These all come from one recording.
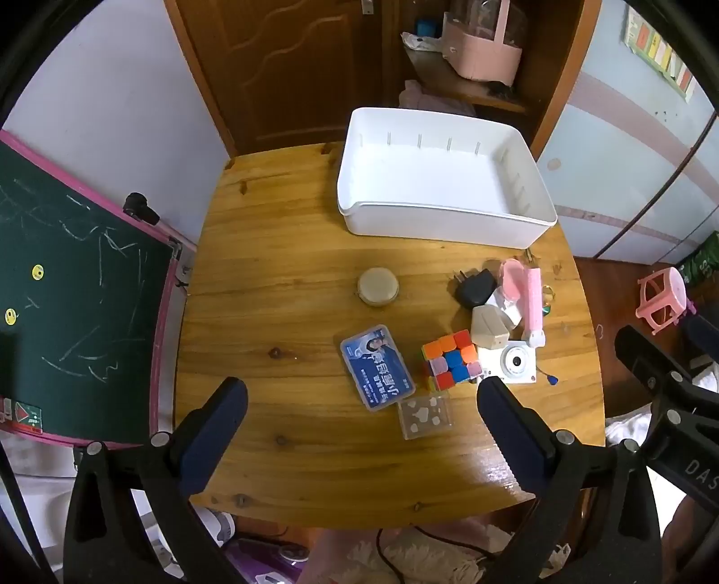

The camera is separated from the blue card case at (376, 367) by 11.6 in.
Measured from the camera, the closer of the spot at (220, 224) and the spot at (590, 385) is the spot at (590, 385).
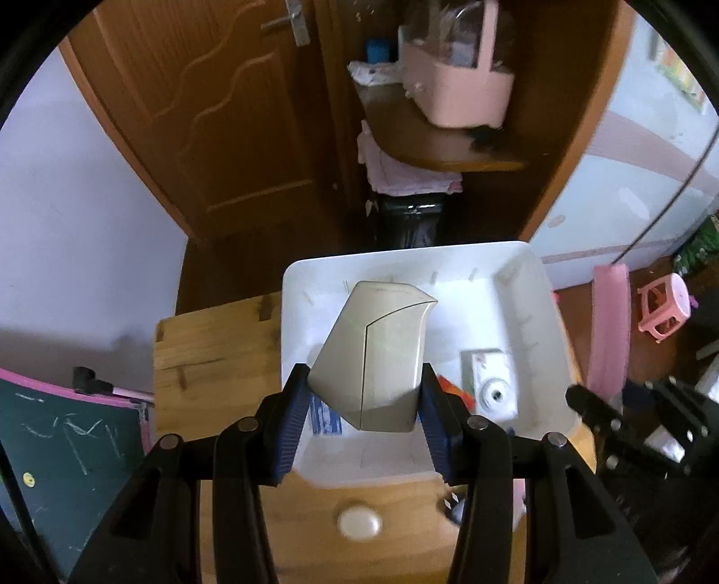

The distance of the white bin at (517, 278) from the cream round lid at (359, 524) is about 14.5 in.
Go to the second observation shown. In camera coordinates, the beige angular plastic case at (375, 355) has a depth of 4.2 in.
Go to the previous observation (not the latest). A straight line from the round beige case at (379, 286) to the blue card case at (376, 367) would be 4.2 in long.
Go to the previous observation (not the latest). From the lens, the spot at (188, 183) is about 37.3 in away.
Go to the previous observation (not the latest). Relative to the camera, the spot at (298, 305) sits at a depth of 14.2 in.
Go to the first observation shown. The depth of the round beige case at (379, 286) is 13.7 in.
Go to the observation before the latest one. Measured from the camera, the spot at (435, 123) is 16.0 in away.
